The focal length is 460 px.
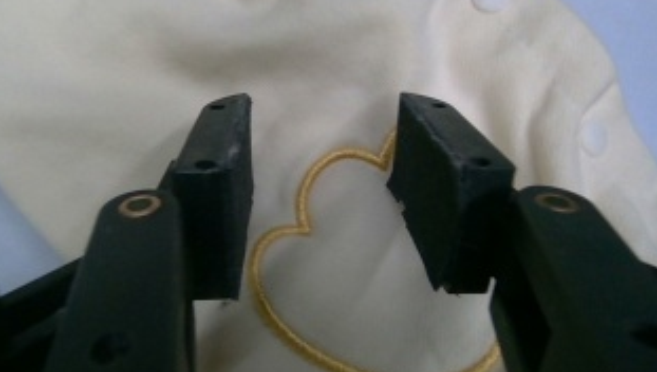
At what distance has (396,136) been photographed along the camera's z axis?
0.348ft

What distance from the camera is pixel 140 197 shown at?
74mm

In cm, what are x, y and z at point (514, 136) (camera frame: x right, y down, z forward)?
(5.0, -1.4, 12.7)

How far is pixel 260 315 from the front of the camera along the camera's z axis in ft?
0.35

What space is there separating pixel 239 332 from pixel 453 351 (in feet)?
0.16

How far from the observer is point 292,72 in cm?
12.0

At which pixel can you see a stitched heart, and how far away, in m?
(275, 258), 0.110 m

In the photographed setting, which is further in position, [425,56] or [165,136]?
[425,56]

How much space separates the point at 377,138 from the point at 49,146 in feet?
0.26

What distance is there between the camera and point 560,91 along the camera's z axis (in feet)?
0.44

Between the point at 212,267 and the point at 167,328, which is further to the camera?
the point at 212,267

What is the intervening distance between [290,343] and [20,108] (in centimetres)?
8.5

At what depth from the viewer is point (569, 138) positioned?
130mm

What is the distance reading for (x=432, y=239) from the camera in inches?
3.55

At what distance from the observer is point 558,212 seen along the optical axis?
0.07 m

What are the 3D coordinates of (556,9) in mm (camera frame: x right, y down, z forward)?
(69, -53, 139)
